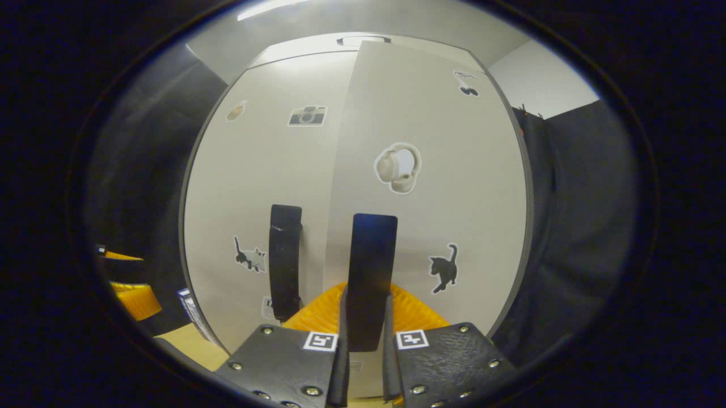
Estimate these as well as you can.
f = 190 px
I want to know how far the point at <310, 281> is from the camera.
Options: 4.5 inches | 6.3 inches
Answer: 6.3 inches
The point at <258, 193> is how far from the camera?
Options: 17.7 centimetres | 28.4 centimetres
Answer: 17.7 centimetres
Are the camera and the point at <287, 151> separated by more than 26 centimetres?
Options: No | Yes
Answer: No
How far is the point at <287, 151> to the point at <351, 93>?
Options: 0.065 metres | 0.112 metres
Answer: 0.112 metres
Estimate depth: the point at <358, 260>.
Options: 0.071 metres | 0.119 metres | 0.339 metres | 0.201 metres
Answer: 0.119 metres
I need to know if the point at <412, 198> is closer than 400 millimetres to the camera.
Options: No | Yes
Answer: Yes
